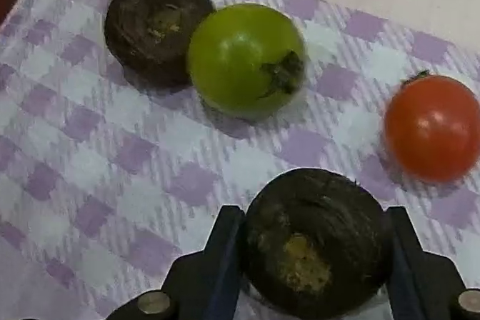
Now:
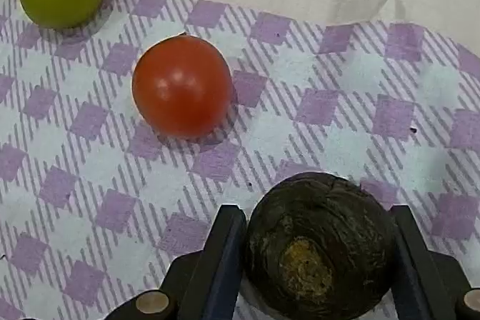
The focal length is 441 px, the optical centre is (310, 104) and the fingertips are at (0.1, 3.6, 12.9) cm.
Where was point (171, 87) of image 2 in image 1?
[433, 129]
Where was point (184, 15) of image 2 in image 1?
[406, 45]
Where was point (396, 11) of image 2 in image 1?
out of view
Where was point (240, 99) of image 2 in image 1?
out of view
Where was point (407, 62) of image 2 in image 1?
out of view
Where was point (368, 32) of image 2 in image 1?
out of view
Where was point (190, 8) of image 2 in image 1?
[411, 38]
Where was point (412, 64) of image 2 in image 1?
out of view
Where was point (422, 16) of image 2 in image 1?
out of view
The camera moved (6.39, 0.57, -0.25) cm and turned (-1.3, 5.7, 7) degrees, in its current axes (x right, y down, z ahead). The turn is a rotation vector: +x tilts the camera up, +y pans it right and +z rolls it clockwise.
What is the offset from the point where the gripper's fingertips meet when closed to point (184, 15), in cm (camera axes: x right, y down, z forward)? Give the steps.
In image 1: (406, 45)
Lens distortion: small
With the camera's turn undone = (406, 45) rotated by (1.3, -5.7, -7) degrees = (353, 27)
Parallax in x = 353 - 184 = 169 px
Pixels from centre = 353 - 310 = 43 px
Depth = (focal length * move right - pixels from centre * move ahead) / parallax = (441 * 6.39 - 43 * (-0.25)) / 169 = (2817.99 - (-10.75)) / 169 = 2828.74 / 169 = 16.7 cm
Right of the camera ~ -5.0 cm
Down from the camera ~ -3.5 cm
Offset = (right, down, depth) - fingertips = (-5.0, -3.5, 16.7) - (0.1, 3.6, 12.9) = (-5.1, -7.1, 3.8) cm
Would closing now pinch that exact spot? no
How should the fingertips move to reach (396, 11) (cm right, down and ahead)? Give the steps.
In image 1: out of view, so can't triangulate
Depth ~ 14.7 cm
Right of the camera = (x - centre x) * depth / focal length = (396 - 310) * 14.7 / 441 = 2.9 cm
Down from the camera = (y - centre y) * depth / focal length = (11 - 104) * 14.7 / 441 = -3.1 cm
Offset = (right, down, depth) - fingertips = (2.9, -3.1, 14.7) - (0.1, 3.6, 12.9) = (2.8, -6.7, 1.8) cm
Would closing now pinch that exact spot? no
